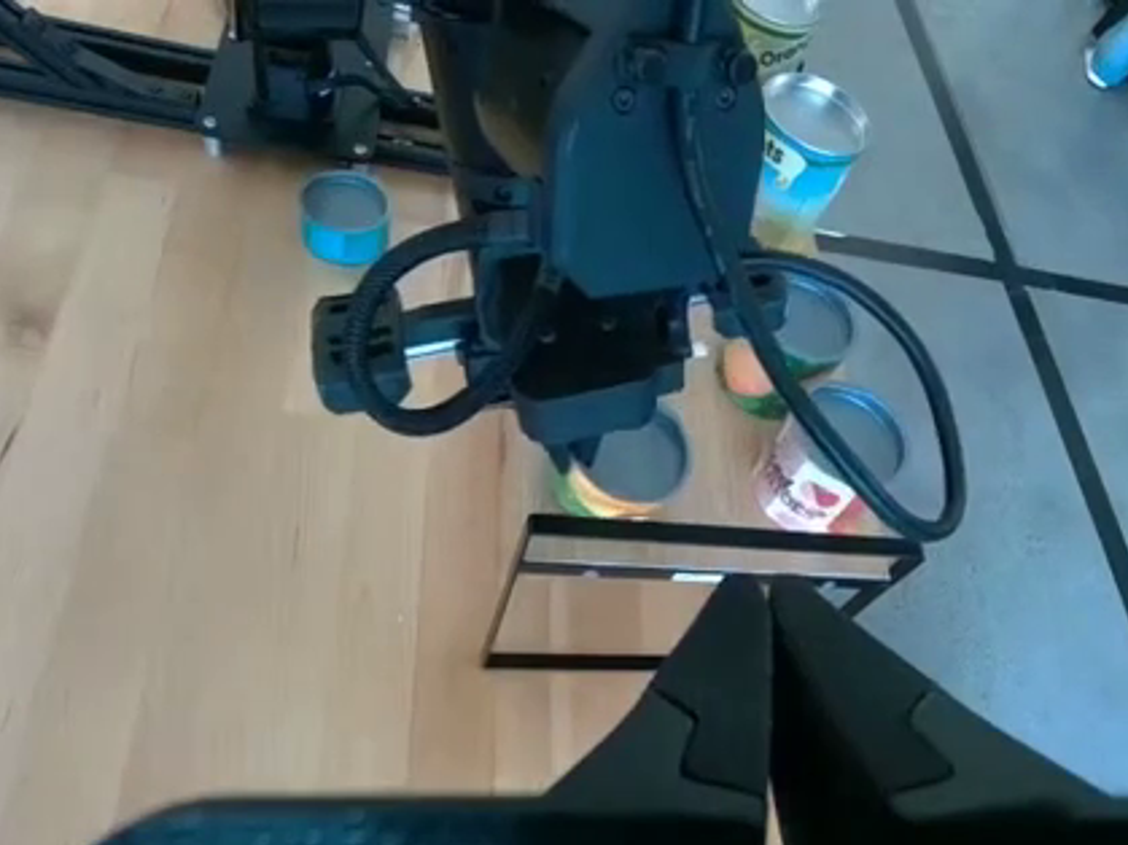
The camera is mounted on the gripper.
Q: Which way would a fan aimed from the blue can near x=345, y=205 at the green can near x=819, y=332 push the air, left or right as seen by the camera?
A: right
Q: Suppose the picture is mirrored top-to-bottom. Is the blue can near x=345, y=205 then to the right or left of the green can near x=819, y=332?
A: left
Q: Cropping in from just one edge, from which edge, top or bottom, would the green can near x=819, y=332 survive longer than the blue can near x=345, y=205?
A: top
